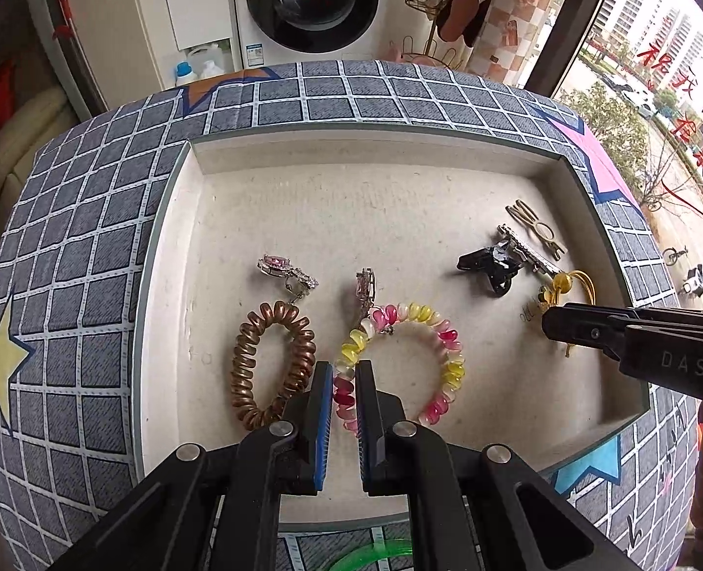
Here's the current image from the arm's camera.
distance the checked tablecloth at [86, 251] and point [554, 380]
A) 0.335 meters
B) 0.106 meters
C) 0.156 meters
D) 0.228 meters
Answer: A
How far does the camera sit from point [452, 461]?
A) 0.068 meters
B) 0.140 meters
C) 0.033 meters
D) 0.016 meters
Answer: A
between the pink-stone earring at [285, 271] and the shallow cream tray at [366, 154] which is further from camera
A) the pink-stone earring
B) the shallow cream tray
Answer: B
Quick one: depth of the spiked silver clip at [525, 251]?
A) 0.176 meters
B) 0.317 meters
C) 0.569 meters
D) 1.022 meters
Answer: A
